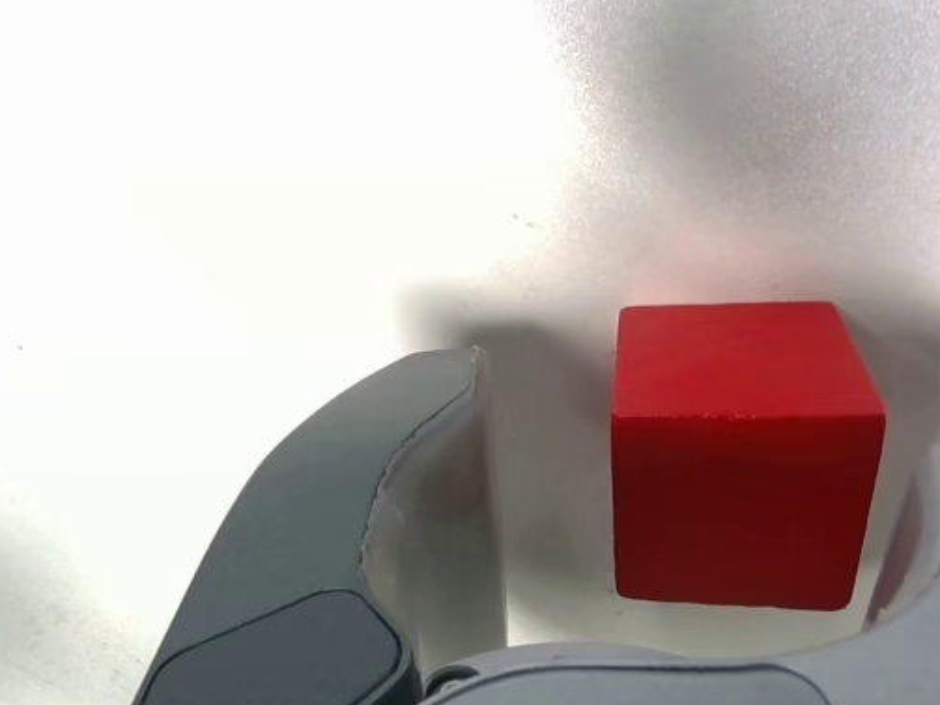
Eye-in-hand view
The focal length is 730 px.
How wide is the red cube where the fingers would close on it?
39 millimetres
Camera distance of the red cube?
111 millimetres
